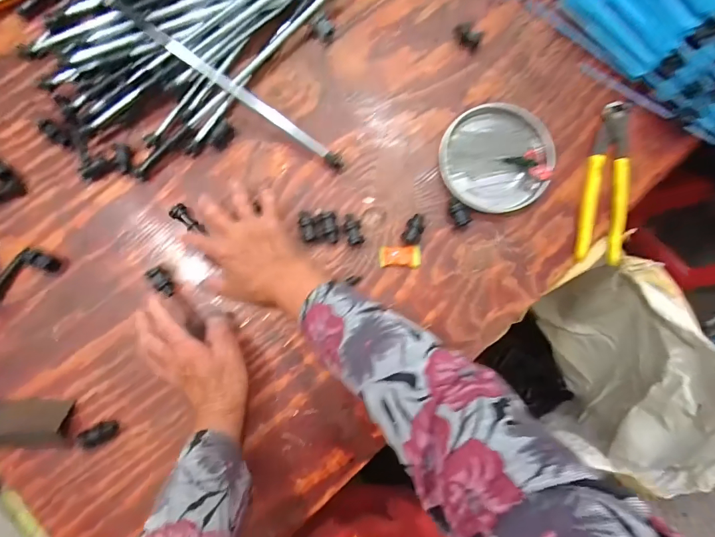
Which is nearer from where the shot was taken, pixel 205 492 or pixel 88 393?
pixel 205 492

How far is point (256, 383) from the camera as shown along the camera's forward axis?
0.458 meters

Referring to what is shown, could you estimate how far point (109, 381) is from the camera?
458mm

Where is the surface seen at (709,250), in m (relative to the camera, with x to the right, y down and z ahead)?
(0.976, -0.051, 1.074)

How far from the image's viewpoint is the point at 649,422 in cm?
56.5

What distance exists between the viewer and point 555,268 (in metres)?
0.481

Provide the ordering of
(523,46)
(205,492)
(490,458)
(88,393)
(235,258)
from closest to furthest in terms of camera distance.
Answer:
(490,458) < (205,492) < (235,258) < (88,393) < (523,46)

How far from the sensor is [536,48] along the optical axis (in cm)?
50.7

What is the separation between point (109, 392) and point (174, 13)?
45.5cm

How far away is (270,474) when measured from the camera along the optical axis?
45.0 cm

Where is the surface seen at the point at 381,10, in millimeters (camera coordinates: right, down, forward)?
(32, -340, 510)

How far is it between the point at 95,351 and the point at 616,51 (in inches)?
29.42

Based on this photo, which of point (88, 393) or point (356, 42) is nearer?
point (88, 393)

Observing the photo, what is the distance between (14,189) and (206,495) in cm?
43.4

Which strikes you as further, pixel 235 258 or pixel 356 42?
pixel 356 42

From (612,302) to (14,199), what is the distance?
0.918 meters

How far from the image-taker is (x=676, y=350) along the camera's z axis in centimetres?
55.4

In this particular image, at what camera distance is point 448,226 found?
48.1 centimetres

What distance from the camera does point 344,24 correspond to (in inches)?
19.78

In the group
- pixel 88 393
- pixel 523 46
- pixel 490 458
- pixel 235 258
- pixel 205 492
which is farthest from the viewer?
pixel 523 46

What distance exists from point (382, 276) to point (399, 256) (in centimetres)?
3.3

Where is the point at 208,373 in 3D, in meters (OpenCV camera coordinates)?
(-0.154, 0.108, 0.398)

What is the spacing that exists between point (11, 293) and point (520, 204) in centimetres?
62.8
